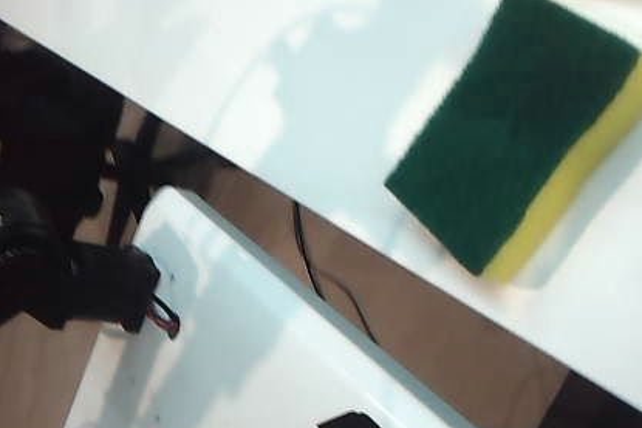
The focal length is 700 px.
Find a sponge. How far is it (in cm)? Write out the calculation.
Location: (551, 90)
Opposite edges: (452, 250), (595, 24)
Size in pixels = sqrt((595 - 452)**2 + (250 - 24)**2) = 267 px
Physical size ~ 10.0 cm
Depth = focal length * physical size / size in pixels = 700 * 10.0 / 267 = 26.2 cm
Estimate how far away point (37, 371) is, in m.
3.000
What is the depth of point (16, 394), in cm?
317.2
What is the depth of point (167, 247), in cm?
54.3
